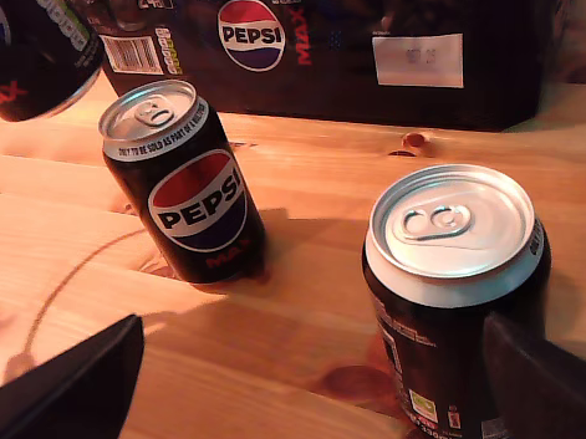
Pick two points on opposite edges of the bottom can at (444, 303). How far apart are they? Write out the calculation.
Actual size ≈ 5.7 cm
Opposite edges: (373, 296), (542, 314)
Size in pixels = √((542 − 373)² + (314 − 296)²) = 170 px
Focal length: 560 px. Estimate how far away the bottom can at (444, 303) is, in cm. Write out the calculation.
Distance from the camera = focal length × actual size ÷ size in pixels = 560 × 5.7 ÷ 170 = 18.8 cm
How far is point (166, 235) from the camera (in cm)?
31.9
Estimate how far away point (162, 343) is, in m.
0.327
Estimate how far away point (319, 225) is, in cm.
36.7
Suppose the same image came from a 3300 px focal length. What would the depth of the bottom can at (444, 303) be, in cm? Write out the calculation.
Distance from the camera = focal length × actual size ÷ size in pixels = 3300 × 5.7 ÷ 170 = 110.6 cm
